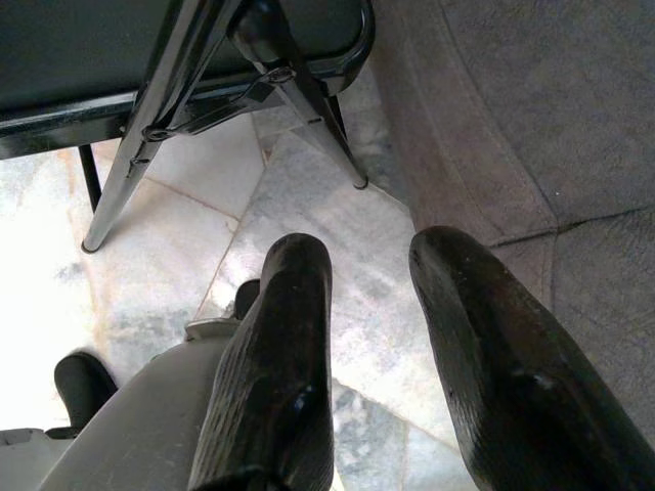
Of the two, point (221, 310) and point (550, 304), which is closest to the camera?
Answer:
point (550, 304)
Checking: how far is point (351, 254) from point (431, 475) (millimetres)?
Answer:
366mm
Point (166, 48) — depth (millimetres)?
Answer:
168mm
How far back from point (533, 151) is point (438, 475) along the optical axis (millimetres)?
Answer:
390mm
400mm — is point (351, 254) closer than that to the camera? Reply YES or NO.
Answer:
NO
